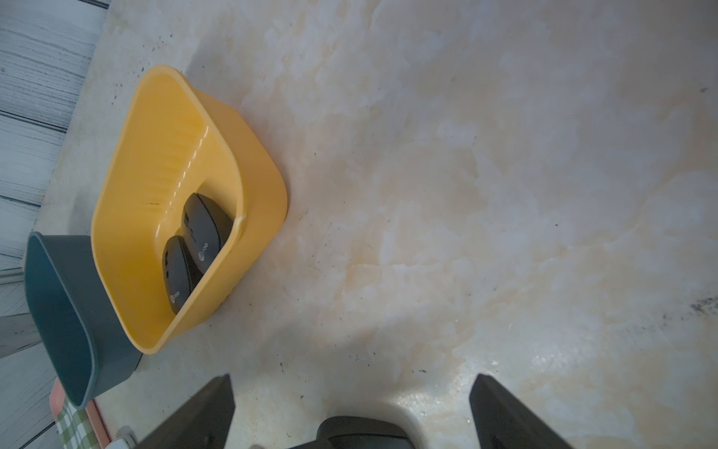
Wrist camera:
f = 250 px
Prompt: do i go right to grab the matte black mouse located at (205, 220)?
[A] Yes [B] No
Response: [B]

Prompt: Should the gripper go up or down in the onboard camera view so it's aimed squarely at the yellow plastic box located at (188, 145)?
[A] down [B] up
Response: [B]

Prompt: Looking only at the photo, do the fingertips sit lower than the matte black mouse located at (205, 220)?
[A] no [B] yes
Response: [B]

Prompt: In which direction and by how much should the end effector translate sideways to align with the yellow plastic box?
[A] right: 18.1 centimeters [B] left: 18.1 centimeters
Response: [B]

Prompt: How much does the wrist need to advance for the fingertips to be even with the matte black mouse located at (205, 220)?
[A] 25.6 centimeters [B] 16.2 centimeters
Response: [B]

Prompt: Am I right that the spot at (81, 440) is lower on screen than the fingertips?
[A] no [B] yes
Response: [B]

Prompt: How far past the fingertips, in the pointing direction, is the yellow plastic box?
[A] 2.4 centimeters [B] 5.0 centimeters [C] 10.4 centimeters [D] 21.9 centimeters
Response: [D]

